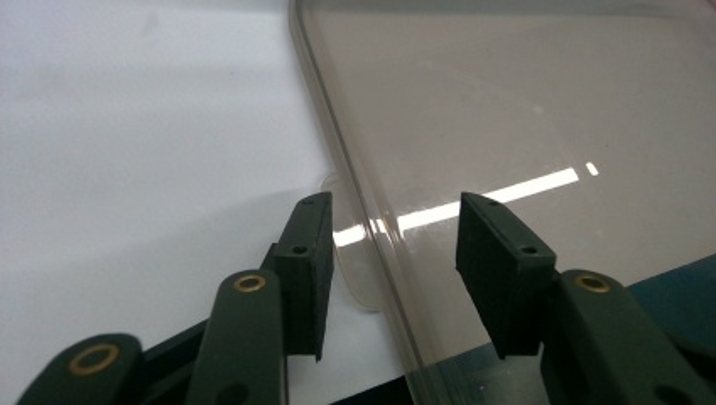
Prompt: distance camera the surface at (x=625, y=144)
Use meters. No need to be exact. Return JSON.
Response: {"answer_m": 0.18}

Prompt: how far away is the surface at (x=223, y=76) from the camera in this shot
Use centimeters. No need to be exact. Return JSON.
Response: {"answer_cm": 13}

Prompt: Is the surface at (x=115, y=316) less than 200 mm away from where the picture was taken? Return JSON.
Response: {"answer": true}

